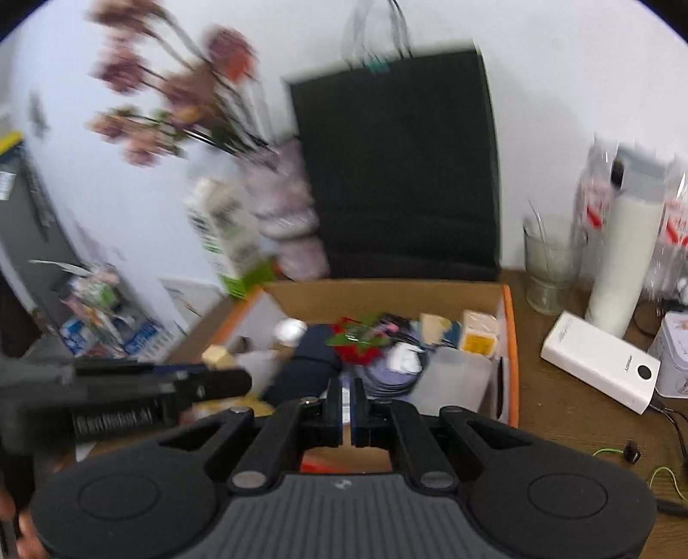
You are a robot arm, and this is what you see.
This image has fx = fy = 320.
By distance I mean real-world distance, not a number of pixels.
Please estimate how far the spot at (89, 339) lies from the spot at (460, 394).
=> 103.2 inches
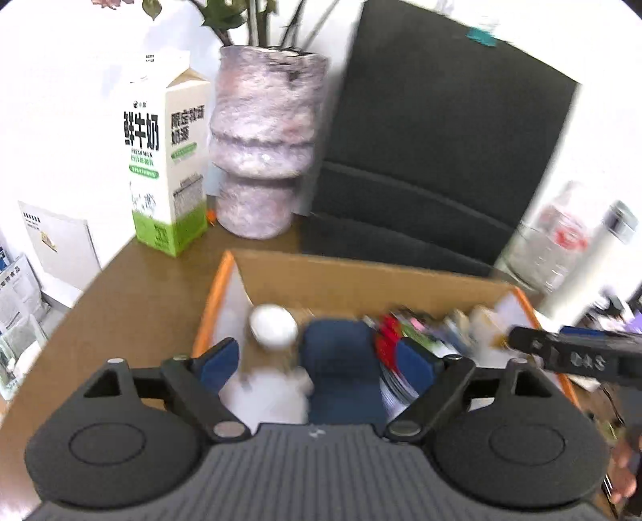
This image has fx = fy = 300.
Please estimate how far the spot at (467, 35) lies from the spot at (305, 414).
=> 14.7 inches
